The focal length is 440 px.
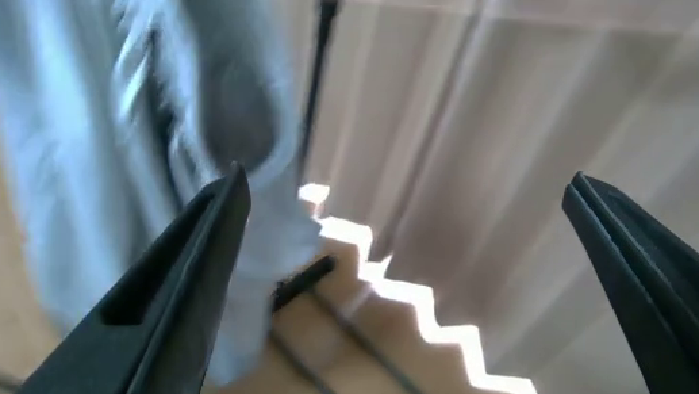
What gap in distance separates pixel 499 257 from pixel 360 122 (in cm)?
41.2

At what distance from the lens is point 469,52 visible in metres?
0.702

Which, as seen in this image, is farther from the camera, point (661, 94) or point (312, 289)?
point (312, 289)

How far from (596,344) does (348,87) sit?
2.395 feet

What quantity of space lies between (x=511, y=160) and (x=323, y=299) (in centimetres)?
57.3

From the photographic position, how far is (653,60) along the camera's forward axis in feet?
1.761

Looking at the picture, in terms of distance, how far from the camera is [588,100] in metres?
0.617

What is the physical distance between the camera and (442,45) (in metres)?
0.727

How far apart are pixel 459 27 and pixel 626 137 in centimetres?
30.4

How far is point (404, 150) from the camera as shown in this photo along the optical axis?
91.5 cm

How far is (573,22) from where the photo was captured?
1.888ft

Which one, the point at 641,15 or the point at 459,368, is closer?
the point at 641,15

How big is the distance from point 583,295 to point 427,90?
488 mm

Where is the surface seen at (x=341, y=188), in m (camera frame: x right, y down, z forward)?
(-0.019, -0.020, 1.129)

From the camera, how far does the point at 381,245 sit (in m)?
1.145

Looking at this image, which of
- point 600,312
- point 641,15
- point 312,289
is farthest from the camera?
point 312,289

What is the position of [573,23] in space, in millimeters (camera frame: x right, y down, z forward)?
(306, -236, 576)

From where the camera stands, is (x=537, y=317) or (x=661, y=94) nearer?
(x=661, y=94)

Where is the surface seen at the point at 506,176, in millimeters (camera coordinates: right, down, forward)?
(287, -37, 781)

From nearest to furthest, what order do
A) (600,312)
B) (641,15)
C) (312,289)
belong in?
1. (641,15)
2. (600,312)
3. (312,289)

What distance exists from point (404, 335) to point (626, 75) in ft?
2.402

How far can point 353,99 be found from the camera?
0.917 meters

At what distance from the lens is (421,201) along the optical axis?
96.1 centimetres
